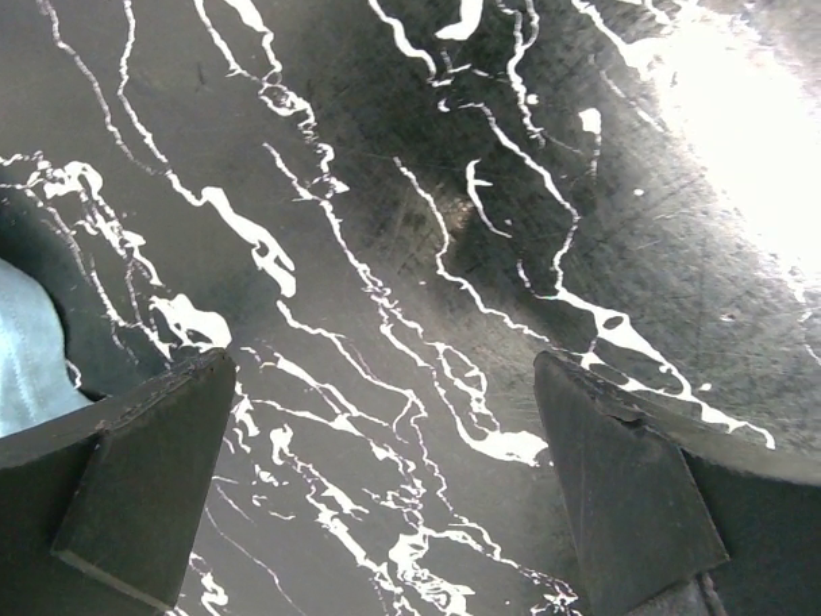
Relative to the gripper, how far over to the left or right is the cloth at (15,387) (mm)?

173 millimetres to the left

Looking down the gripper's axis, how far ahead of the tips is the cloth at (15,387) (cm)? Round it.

4 centimetres

